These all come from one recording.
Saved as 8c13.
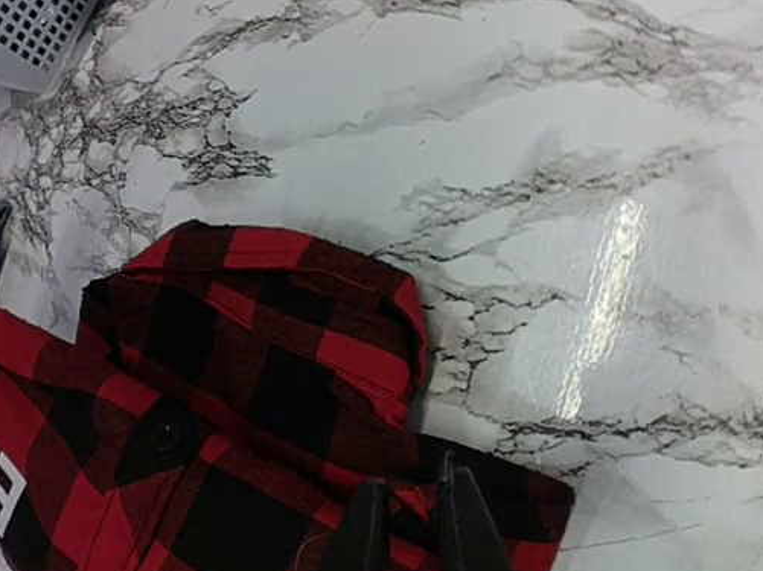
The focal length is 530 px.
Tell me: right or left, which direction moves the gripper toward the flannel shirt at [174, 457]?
left
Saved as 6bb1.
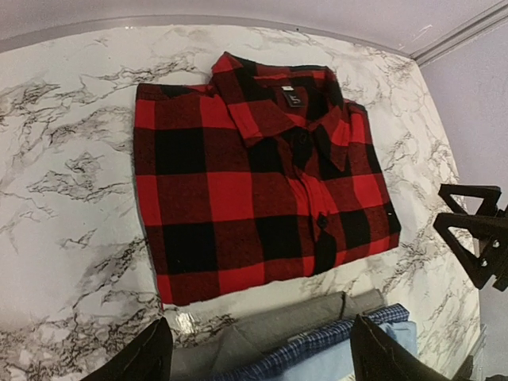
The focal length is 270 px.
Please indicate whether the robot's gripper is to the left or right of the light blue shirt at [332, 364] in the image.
left
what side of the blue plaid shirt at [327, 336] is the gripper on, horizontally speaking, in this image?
left
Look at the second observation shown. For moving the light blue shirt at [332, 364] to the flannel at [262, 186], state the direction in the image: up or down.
up
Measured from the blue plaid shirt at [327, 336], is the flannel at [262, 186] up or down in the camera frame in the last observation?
up
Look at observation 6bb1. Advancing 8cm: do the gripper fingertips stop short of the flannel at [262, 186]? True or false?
true
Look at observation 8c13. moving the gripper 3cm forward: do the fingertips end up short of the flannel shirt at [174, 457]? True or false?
true
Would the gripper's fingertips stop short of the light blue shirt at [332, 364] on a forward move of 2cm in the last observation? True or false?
true
